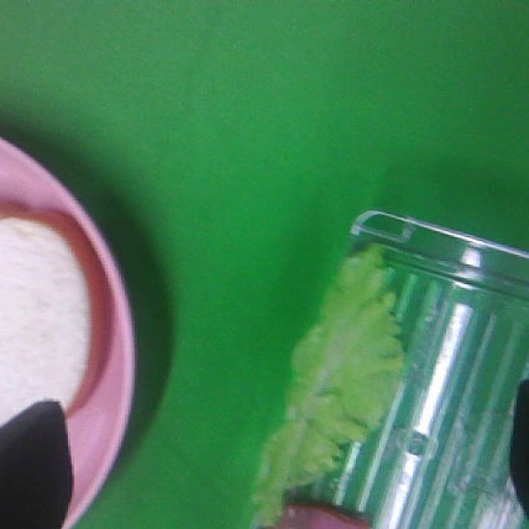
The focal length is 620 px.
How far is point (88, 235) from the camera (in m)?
0.26
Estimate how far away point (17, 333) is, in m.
0.26
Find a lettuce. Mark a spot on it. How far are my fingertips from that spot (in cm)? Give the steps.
Where the fingertips would meet: pixel (280, 435), depth ≈ 12.0 cm
Lettuce: pixel (346, 363), depth ≈ 27.4 cm
Forward = object depth − fingertip depth = 27.4 − 12.0 = 15.4 cm
Right of the fingertips ≈ 3.0 cm
Down from the fingertips ≈ 0.8 cm
Distance = √(forward² + right² + down²) = √(15.4² + 3.0² + 0.8²) = 15.7 cm
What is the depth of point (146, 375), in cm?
28.6
